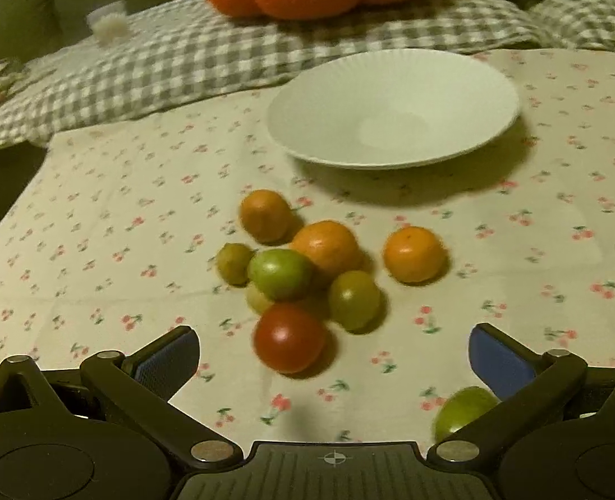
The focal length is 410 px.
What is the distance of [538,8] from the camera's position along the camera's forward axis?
0.49 meters

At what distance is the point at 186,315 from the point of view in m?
0.26

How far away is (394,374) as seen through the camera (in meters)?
0.20

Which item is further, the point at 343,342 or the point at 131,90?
the point at 131,90

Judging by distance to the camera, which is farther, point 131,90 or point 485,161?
point 131,90

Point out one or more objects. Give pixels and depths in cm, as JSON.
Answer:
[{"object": "red tomato", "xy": [289, 337], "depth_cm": 20.4}, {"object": "plate", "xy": [476, 87], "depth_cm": 33.1}, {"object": "lone green fruit", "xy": [459, 410], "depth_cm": 15.9}]

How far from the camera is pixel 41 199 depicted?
423 mm

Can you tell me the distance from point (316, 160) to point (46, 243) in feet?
0.93

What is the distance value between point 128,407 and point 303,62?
1.488 feet

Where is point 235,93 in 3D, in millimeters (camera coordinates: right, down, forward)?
(-87, -183, 468)

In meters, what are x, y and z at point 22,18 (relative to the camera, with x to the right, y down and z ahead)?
(-0.861, -0.660, 0.880)

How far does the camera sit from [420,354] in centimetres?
20.6

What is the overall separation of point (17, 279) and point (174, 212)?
0.18 metres

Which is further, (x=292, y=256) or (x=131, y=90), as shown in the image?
(x=131, y=90)

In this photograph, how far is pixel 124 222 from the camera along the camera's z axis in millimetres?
350

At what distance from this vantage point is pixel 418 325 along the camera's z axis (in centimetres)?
21.9

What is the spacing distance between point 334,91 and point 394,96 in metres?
0.06

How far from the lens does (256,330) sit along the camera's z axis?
21.5 centimetres
